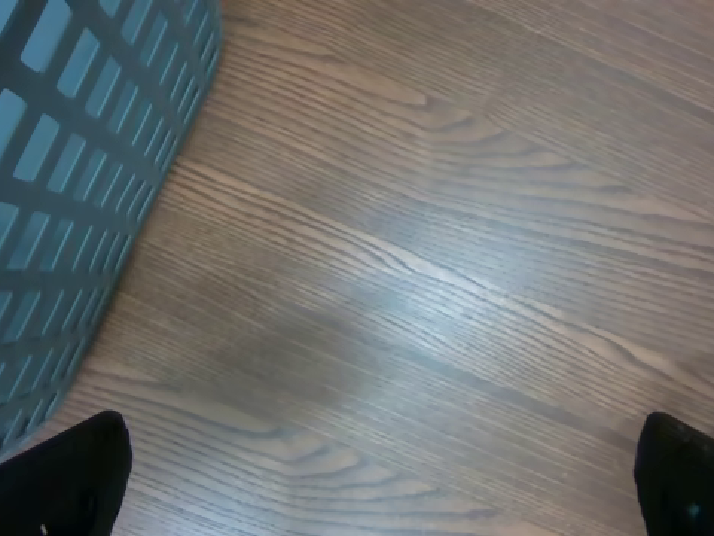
[request] Estimate the camera's range to the spot at pixel x=378, y=261.
Options: 191 millimetres | 374 millimetres
[reply] 374 millimetres
[request] Does the spot at pixel x=438, y=316 sit beyond the 860 millimetres mark from the camera?
Options: Yes | No
[reply] No
[request] Give the depth of the spot at pixel x=472, y=90 relative to the camera.
Options: 385 millimetres | 182 millimetres
[reply] 385 millimetres
[request] From where this photo was taken, how far away is the spot at pixel x=299, y=425?
Options: 366 millimetres | 668 millimetres | 200 millimetres | 1222 millimetres
[reply] 366 millimetres
